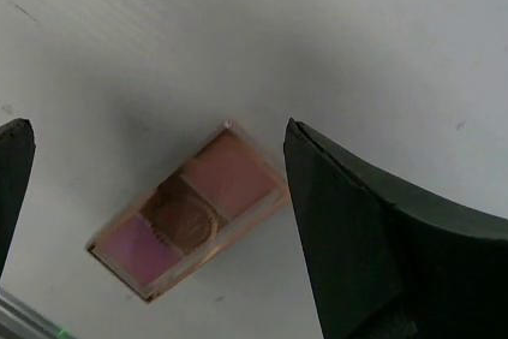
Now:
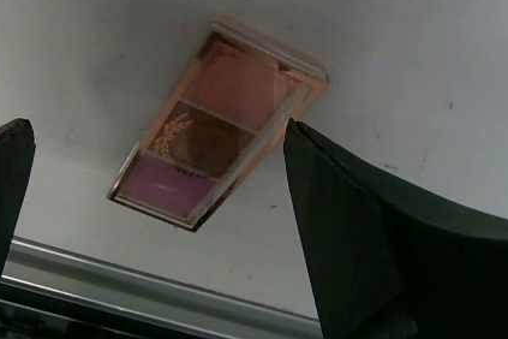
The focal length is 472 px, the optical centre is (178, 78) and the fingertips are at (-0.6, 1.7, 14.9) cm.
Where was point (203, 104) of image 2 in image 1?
[196, 183]
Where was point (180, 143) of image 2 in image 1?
[165, 213]
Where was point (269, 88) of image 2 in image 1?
[251, 185]
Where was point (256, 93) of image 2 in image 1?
[240, 186]
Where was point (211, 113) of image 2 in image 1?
[200, 193]
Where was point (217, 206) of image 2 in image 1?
[176, 282]
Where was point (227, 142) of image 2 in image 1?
[203, 223]
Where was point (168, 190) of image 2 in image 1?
[140, 255]
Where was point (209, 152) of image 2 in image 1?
[186, 227]
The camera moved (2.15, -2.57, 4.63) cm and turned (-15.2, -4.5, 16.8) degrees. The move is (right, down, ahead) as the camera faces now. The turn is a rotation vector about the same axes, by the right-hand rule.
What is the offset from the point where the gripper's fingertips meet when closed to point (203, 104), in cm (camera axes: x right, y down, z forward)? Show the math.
In image 1: (196, 183)
Lens distortion: small
With the camera's turn undone = (196, 183) rotated by (15.2, 4.5, -16.8) degrees = (243, 43)
Shift in y = 43 - 104 = -61 px
Pixels from centre = 43 - 78 = -35 px
Depth = (focal length · move down - pixels from centre · move ahead) / shift = (472 · (-2.57) - (-35) · 4.63) / (-61) = (-1213.04 - (-162.05)) / (-61) = -1050.99 / (-61) = 17.2 cm
Right of the camera = (x - centre x) · depth / focal length = (203 - 178) · 17.2 / 472 = 0.9 cm
Down from the camera = (y - centre y) · depth / focal length = (104 - 78) · 17.2 / 472 = 0.9 cm
From the fingertips = (right, down, depth) - fingertips = (0.9, 0.9, 17.2) - (-0.6, 1.7, 14.9) = (1.5, -0.8, 2.3) cm
Between the fingers? no
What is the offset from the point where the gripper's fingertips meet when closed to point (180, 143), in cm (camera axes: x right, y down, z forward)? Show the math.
In image 1: (165, 213)
Lens distortion: small
With the camera's turn undone = (165, 213) rotated by (15.2, 4.5, -16.8) degrees = (222, 79)
Shift in y = 79 - 143 = -64 px
Pixels from centre = 79 - 78 = 1 px
Depth = (focal length · move down - pixels from centre · move ahead) / shift = (472 · (-2.57) - 1 · 4.63) / (-64) = (-1213.04 - 4.63) / (-64) = -1217.67 / (-64) = 19.0 cm
Right of the camera = (x - centre x) · depth / focal length = (180 - 178) · 19.0 / 472 = 0.1 cm
Down from the camera = (y - centre y) · depth / focal length = (143 - 78) · 19.0 / 472 = 2.6 cm
From the fingertips = (right, down, depth) - fingertips = (0.1, 2.6, 19.0) - (-0.6, 1.7, 14.9) = (0.7, 0.9, 4.1) cm
Between the fingers? no
